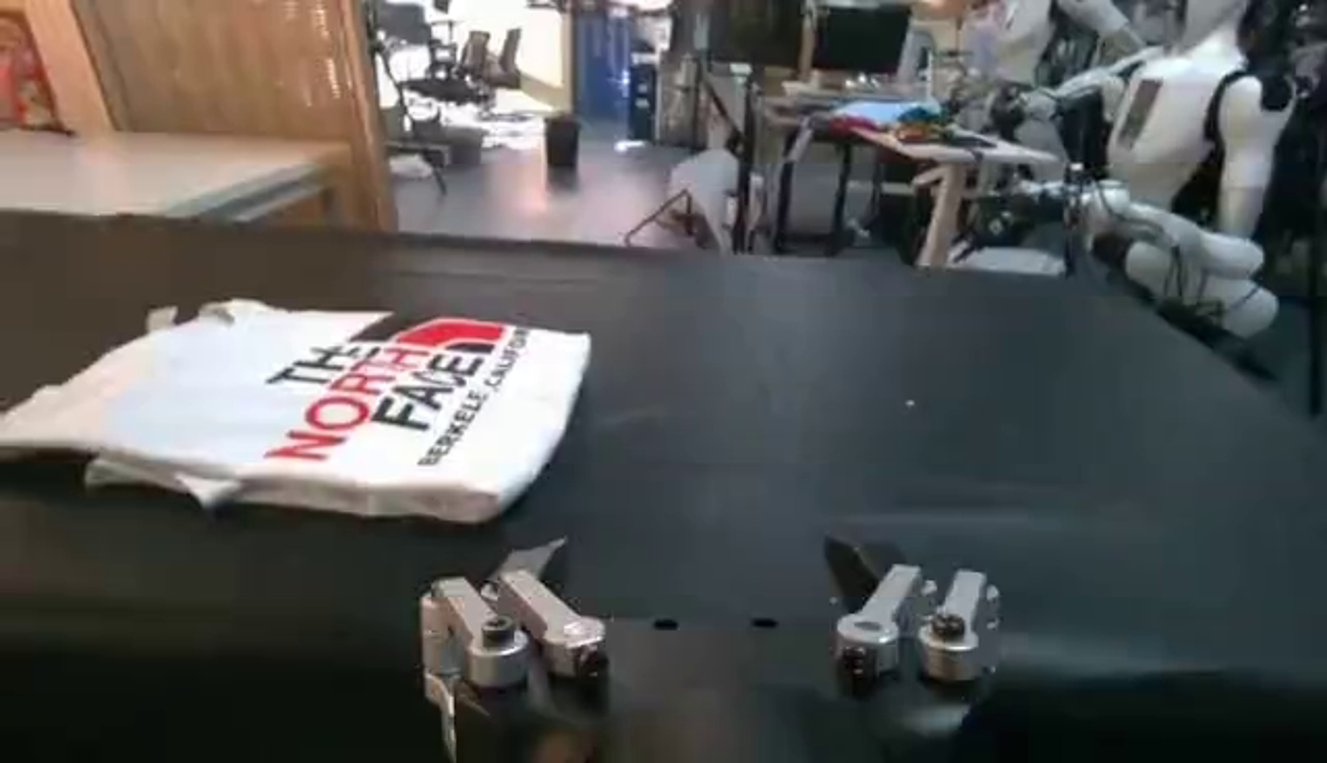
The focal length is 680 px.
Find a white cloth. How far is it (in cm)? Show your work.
Pixel: (376, 413)
Endpoints: (47, 388), (563, 431)
Span in pixels = √((563 − 47)² + (431 − 388)²) = 518 px
Actual span ≈ 31.4 cm
Distance from the camera = focal length × actual span ÷ span in pixels = 680 × 31.4 ÷ 518 = 41.2 cm
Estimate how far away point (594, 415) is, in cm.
47.0
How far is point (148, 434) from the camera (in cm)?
36.8
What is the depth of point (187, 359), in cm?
44.6
